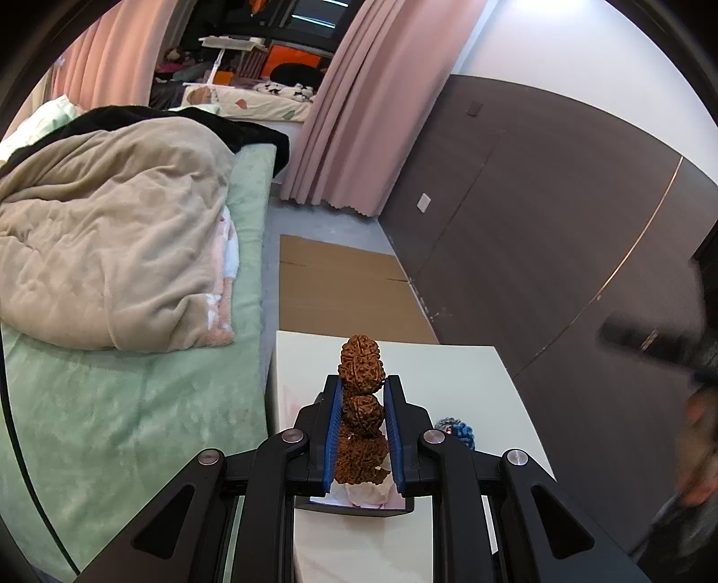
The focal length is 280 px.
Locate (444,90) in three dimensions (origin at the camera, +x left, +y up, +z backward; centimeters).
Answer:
(-51.3, 135.9, -123.7)

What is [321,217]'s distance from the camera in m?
1.65

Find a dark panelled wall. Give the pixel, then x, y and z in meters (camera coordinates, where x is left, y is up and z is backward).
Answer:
[539, 202], at (-0.628, 0.387, -0.774)

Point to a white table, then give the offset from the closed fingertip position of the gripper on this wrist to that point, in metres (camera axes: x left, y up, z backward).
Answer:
(449, 381), offset (-0.146, -0.081, -0.303)

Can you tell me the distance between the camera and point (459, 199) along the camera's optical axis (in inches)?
45.80

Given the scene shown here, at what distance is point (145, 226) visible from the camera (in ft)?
1.02

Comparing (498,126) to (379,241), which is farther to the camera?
(379,241)

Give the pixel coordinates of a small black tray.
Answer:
[359, 505]

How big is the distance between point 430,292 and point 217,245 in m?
1.06

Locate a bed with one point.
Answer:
[135,426]

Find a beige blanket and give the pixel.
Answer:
(108,224)

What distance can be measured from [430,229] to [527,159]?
2.099 feet

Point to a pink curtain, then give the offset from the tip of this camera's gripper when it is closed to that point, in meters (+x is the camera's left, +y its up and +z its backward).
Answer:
(359, 112), offset (0.009, 1.146, -1.122)

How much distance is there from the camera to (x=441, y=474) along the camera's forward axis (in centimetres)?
6.4

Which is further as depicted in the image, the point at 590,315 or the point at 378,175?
the point at 378,175

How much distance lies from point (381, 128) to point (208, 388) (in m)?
1.61

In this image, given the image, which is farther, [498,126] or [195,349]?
[498,126]

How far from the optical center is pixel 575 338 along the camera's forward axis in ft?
2.08

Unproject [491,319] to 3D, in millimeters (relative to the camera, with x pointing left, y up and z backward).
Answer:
(-486, -30, -958)

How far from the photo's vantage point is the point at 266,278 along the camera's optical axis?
3.599ft

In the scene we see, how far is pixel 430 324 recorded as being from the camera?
1283mm

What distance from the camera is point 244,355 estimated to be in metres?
0.33

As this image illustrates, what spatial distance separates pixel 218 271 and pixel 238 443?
0.25 m
